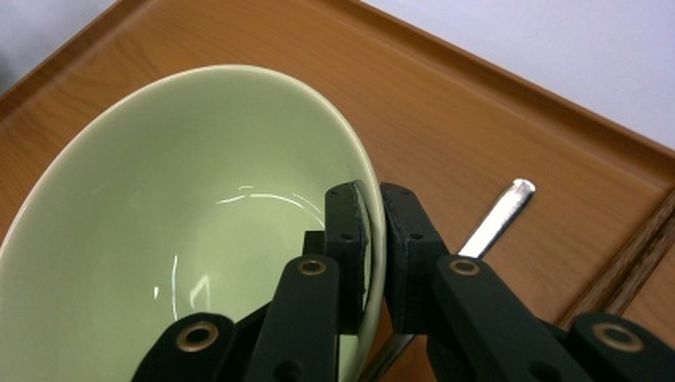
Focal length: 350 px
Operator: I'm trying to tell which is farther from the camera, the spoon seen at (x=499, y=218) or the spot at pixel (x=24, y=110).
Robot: I think the spot at pixel (x=24, y=110).
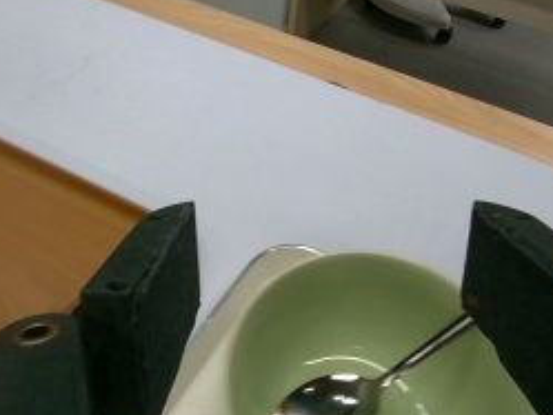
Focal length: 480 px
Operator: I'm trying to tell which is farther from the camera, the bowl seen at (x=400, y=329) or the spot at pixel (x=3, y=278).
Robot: I think the spot at pixel (x=3, y=278).
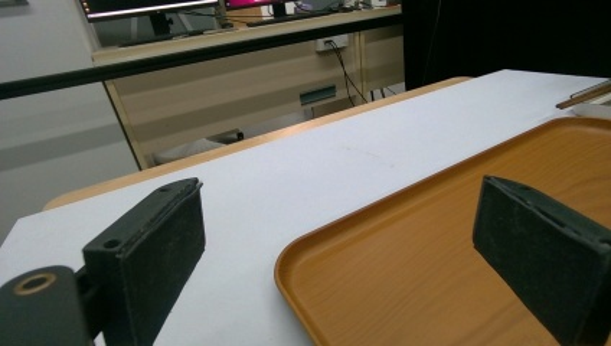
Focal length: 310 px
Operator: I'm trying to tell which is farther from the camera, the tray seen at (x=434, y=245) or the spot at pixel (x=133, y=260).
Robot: I think the tray seen at (x=434, y=245).
